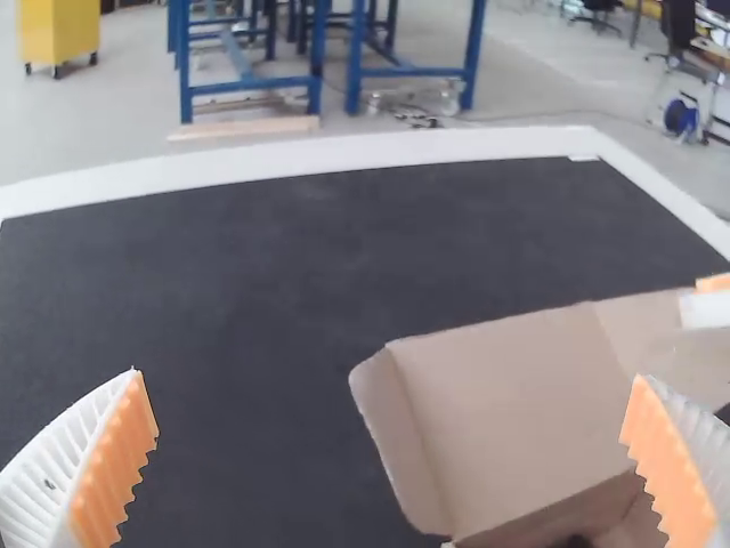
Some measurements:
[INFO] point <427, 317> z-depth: 63 centimeters
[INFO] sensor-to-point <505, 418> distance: 37 centimeters
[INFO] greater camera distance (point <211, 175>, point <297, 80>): point <297, 80>
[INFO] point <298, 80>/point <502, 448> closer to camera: point <502, 448>
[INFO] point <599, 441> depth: 37 centimeters
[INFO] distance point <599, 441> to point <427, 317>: 28 centimeters
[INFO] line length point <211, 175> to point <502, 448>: 66 centimeters
